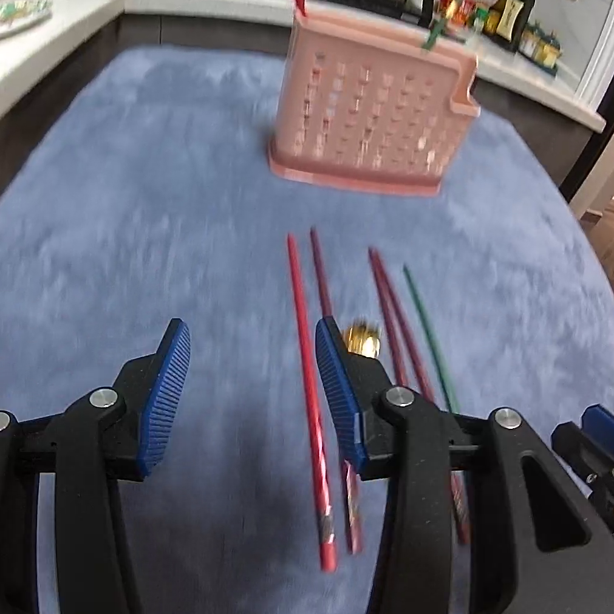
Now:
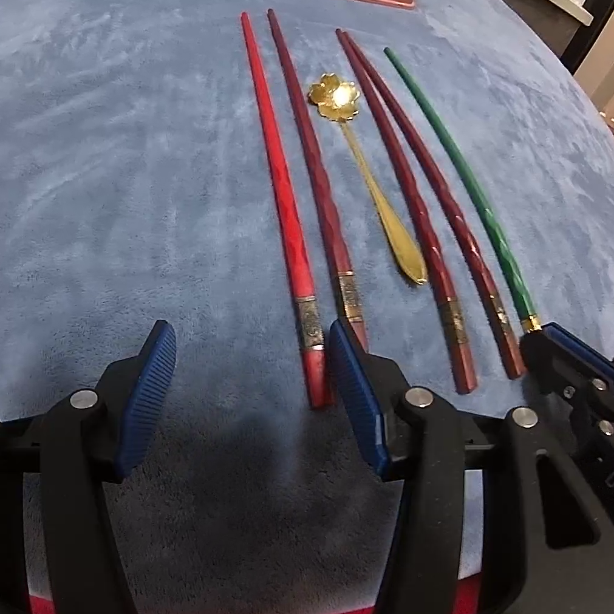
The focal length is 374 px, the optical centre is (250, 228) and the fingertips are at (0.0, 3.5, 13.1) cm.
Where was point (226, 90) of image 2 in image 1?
[275, 335]
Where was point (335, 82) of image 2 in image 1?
[364, 331]
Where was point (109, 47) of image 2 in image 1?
[172, 268]
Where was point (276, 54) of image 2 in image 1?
[317, 289]
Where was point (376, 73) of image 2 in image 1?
[397, 300]
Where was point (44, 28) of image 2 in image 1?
[107, 224]
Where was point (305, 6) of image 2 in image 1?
[343, 215]
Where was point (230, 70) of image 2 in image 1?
[279, 311]
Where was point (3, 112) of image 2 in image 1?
[86, 335]
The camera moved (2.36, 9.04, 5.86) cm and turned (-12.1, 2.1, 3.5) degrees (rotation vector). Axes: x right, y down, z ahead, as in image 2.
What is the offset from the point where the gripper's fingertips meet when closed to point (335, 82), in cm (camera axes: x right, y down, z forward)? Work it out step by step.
Match in image 1: (364, 331)
Lens distortion: too large to triangulate
Depth: about 18.5 cm
Right of the camera: about 4.5 cm
Down from the camera: about -7.7 cm
Offset = (right, down, depth) - fingertips = (4.5, -7.7, 18.5) - (0.0, 3.5, 13.1) = (4.5, -11.2, 5.4) cm
Between the fingers? no
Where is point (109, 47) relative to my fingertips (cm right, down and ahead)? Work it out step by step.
Match in image 1: (172, 268)
Lens distortion: too large to triangulate
Depth: about 20.0 cm
Right of the camera: about -8.7 cm
Down from the camera: about -11.2 cm
Offset = (right, down, depth) - fingertips = (-8.7, -11.2, 20.0) - (0.0, 3.5, 13.1) = (-8.7, -14.7, 6.9) cm
Between the fingers? no
